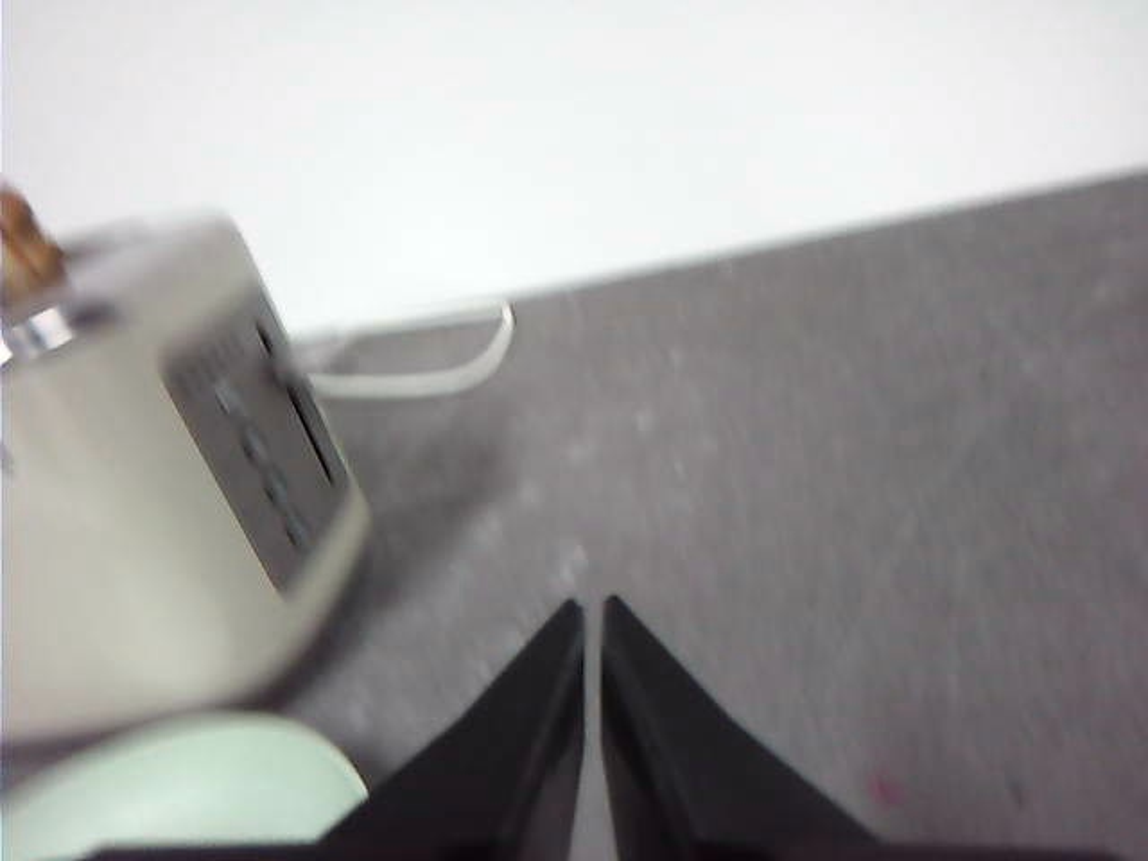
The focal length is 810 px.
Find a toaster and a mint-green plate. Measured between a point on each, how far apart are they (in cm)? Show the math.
Toaster: pixel (185, 510), depth ≈ 30.2 cm
Mint-green plate: pixel (212, 779), depth ≈ 30.7 cm
Gap in the image plane ≈ 10.3 cm
Depth gap = 30.7 - 30.2 = 0.5 cm
Total distance = sqrt(gap in the image plane^2 + depth gap^2) = sqrt(10.3^2 + 0.5^2) = 10.3 cm
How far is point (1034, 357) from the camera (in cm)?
44.5
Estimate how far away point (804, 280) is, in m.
0.622
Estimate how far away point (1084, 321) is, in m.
0.466
